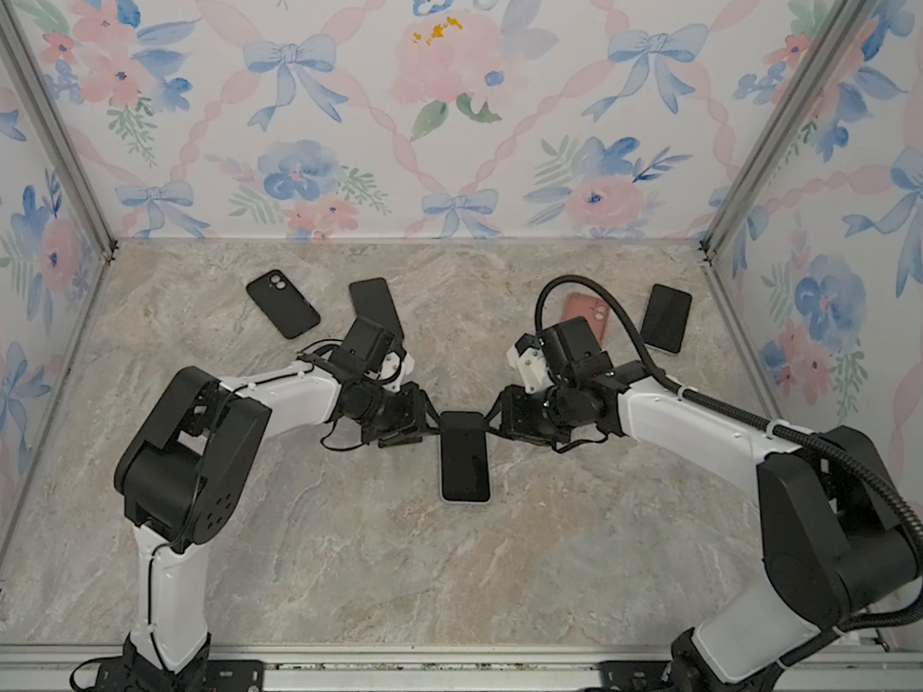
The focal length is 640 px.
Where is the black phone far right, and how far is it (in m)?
(663, 322), 1.115 m
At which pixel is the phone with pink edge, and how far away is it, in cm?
(365, 295), 115.6 cm
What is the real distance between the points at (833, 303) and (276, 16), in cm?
93.4
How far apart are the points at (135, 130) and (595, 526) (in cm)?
95.4
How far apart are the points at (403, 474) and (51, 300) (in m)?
0.664
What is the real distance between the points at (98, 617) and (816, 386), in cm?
109.2
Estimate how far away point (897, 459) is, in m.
0.828
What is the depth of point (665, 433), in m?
0.614
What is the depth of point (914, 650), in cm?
80.6
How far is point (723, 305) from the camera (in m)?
1.180
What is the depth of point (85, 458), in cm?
95.5
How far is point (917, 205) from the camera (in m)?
0.807
